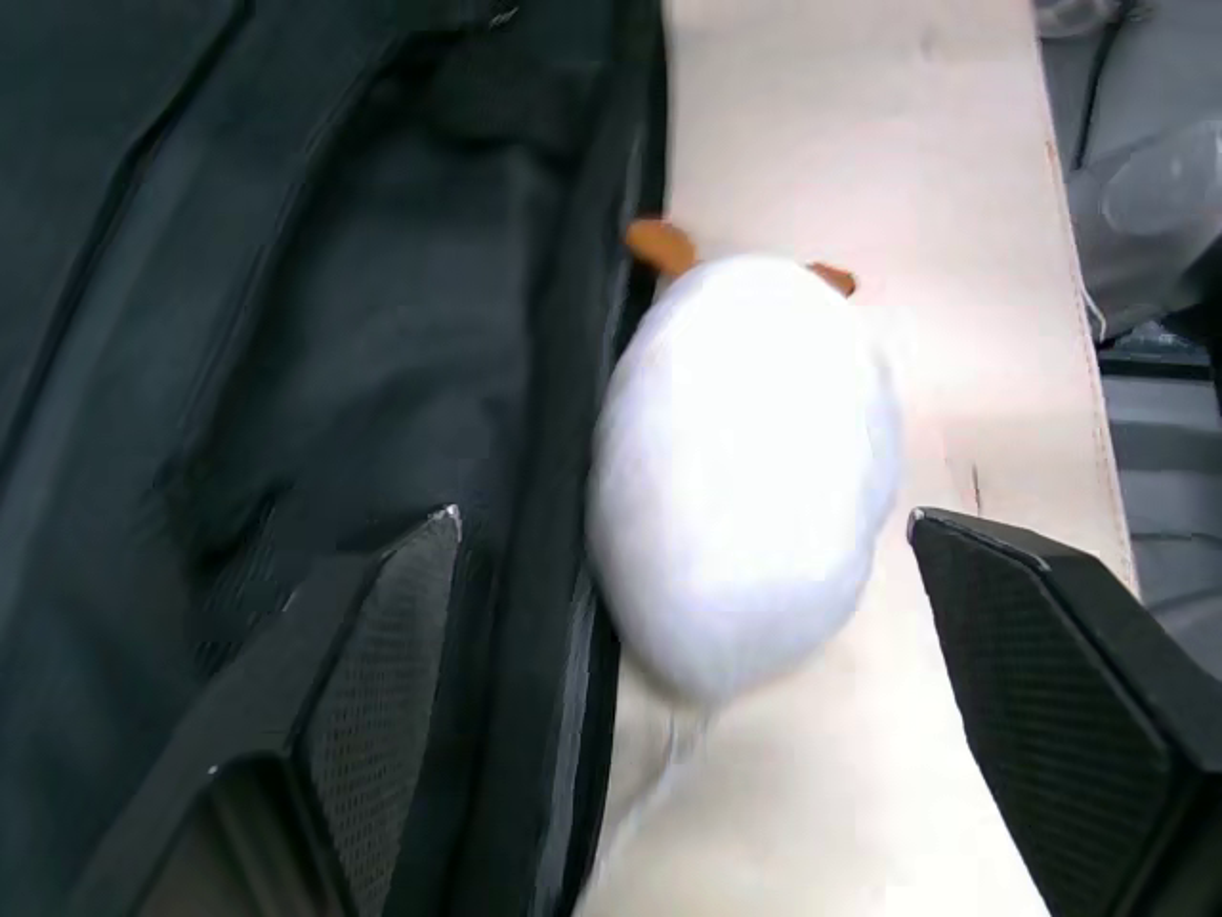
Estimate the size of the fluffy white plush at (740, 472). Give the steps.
Actual size ≈ 8.7 cm
Edge pixels: (669, 687), (808, 272)
Size in the image = √((808 − 669)² + (687 − 272)²) = 438 px
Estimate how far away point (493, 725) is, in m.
0.131
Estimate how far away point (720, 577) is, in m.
0.131
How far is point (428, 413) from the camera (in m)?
0.146
